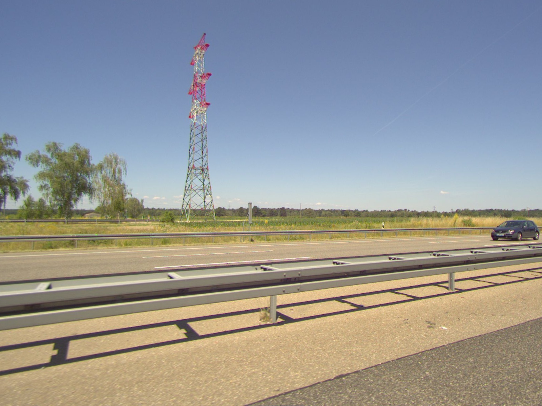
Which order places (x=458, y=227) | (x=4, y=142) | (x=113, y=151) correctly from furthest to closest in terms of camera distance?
(x=113, y=151)
(x=458, y=227)
(x=4, y=142)

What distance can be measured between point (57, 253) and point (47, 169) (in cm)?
3351

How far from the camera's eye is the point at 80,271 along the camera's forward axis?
9.24 metres

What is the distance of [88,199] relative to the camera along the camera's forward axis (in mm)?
46991

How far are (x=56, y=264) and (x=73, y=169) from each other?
36.3 m

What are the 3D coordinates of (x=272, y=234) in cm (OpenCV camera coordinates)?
(15, 252, 2711)

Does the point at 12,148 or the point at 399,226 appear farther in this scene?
the point at 12,148

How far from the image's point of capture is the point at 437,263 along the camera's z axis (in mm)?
5787

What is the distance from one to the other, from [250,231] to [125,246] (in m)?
8.57

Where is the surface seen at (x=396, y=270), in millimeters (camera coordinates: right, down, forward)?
(2012, 1050, 5273)

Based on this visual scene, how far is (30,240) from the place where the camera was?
2057 cm

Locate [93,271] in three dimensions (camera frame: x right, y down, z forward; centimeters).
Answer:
(-493, 183, 947)

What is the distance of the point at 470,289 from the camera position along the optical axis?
6.26 m

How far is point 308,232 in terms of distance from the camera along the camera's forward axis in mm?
29052

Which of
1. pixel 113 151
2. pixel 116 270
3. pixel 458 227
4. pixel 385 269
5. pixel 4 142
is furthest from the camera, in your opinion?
pixel 113 151

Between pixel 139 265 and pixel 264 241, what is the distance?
1262 centimetres

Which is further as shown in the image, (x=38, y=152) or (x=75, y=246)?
(x=38, y=152)

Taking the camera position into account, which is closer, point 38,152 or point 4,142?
point 4,142

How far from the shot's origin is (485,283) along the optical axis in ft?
22.5

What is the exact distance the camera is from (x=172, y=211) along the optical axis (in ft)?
214

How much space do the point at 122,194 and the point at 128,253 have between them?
44.3m

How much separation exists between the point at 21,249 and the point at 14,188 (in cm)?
2368

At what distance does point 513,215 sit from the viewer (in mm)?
50035
